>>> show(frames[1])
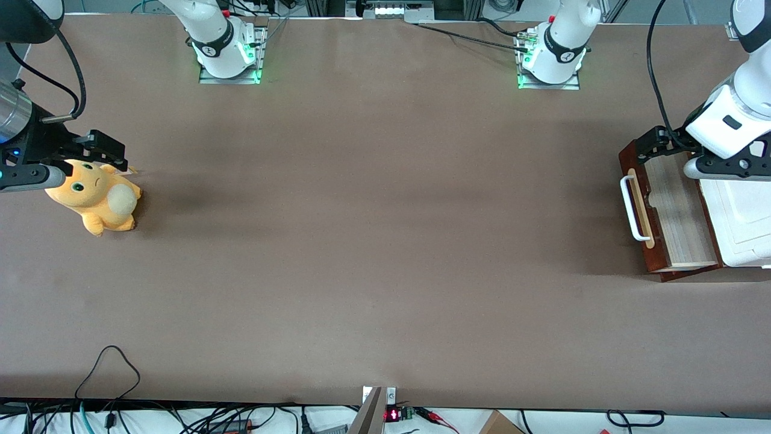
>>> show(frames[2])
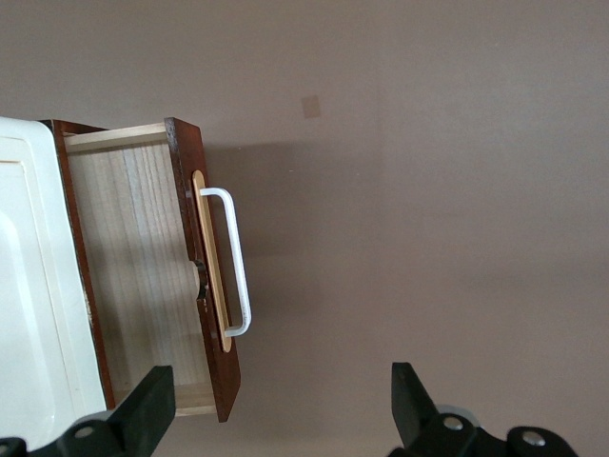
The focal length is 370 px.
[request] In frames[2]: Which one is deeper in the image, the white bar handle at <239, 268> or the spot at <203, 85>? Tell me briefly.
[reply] It would be the spot at <203, 85>.
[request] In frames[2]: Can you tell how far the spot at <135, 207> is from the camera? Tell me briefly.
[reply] Roughly 40.0 cm from the viewpoint.
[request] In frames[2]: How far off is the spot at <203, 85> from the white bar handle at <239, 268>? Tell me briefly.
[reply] I get 27.7 cm.
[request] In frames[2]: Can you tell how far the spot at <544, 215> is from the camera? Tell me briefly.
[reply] About 50.6 cm from the camera.
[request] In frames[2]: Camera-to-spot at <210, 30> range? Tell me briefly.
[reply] Depth: 49.8 cm.
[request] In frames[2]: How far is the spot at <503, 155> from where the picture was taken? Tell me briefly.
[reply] Its depth is about 49.6 cm.
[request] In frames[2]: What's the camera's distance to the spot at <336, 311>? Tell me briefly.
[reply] The camera is 55.6 cm from the spot at <336, 311>.
